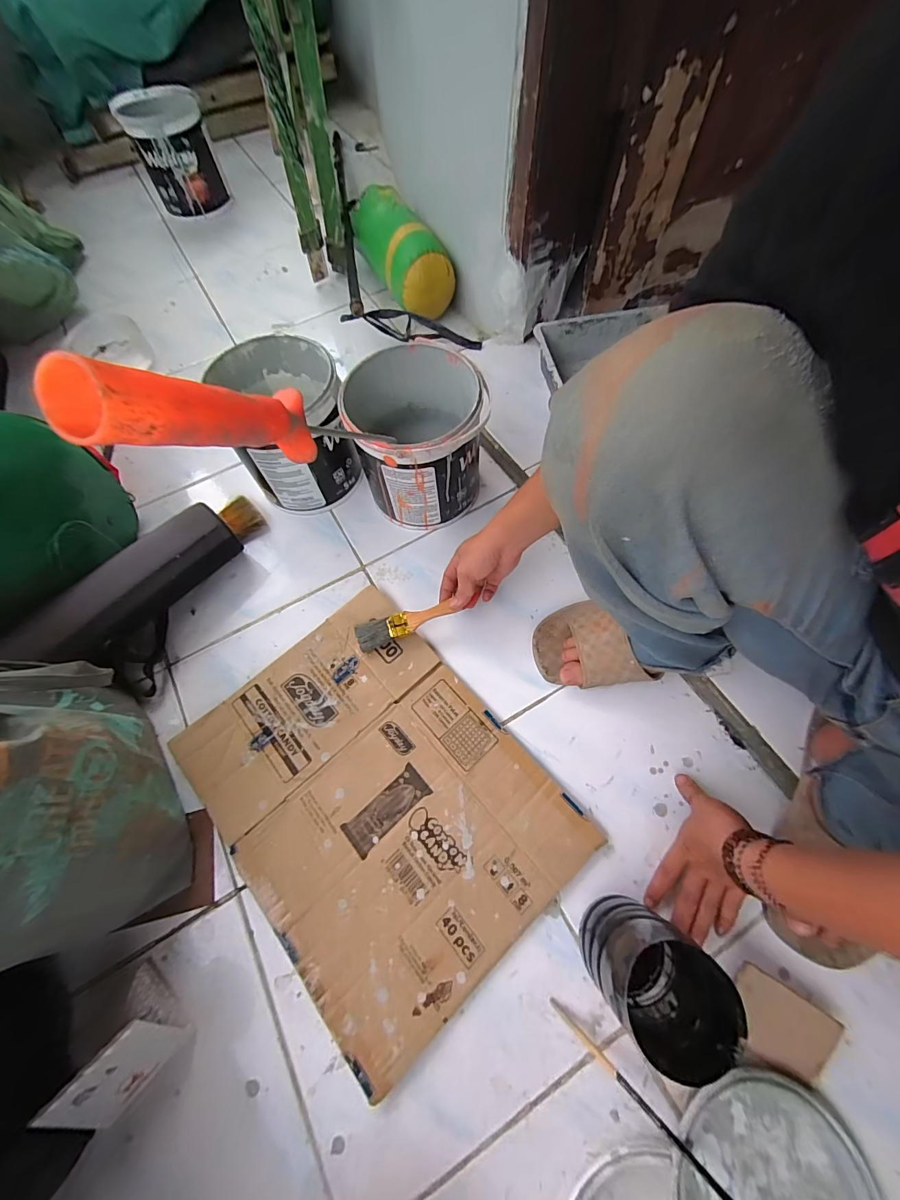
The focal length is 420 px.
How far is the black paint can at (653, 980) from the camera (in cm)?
37.0
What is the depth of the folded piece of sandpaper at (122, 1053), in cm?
39.7
